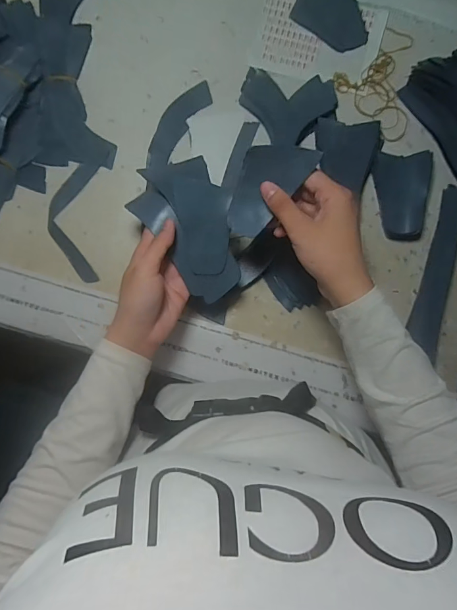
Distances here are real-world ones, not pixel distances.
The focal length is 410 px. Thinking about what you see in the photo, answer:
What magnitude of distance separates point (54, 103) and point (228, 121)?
200mm

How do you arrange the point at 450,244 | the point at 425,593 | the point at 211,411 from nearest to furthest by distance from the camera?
the point at 425,593, the point at 211,411, the point at 450,244

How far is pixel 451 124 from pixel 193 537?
0.494 metres

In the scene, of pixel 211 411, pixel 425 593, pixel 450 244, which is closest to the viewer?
pixel 425 593

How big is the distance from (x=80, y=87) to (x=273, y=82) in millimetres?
224

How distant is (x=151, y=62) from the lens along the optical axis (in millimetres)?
489

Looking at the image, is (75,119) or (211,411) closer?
(211,411)

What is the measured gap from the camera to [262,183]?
34.9cm

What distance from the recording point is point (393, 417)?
1.077 ft

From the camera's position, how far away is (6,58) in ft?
1.477

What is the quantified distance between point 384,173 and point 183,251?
25.9 cm

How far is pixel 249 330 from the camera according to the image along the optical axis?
0.463 metres

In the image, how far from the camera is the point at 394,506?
0.188 meters

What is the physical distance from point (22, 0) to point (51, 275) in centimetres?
32.4

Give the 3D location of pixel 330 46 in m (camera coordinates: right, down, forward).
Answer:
(0.119, -0.303, 0.484)

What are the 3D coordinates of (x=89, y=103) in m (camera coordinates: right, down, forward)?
(-0.161, -0.233, 0.478)

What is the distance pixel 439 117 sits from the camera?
47.0cm

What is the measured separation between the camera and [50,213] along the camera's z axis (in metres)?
0.463

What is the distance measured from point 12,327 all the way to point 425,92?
0.543 m

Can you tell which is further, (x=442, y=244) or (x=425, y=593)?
(x=442, y=244)

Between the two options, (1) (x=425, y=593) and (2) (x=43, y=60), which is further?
(2) (x=43, y=60)

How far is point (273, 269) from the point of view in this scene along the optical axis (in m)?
0.467

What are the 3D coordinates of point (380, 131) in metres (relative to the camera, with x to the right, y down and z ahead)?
(0.173, -0.196, 0.467)
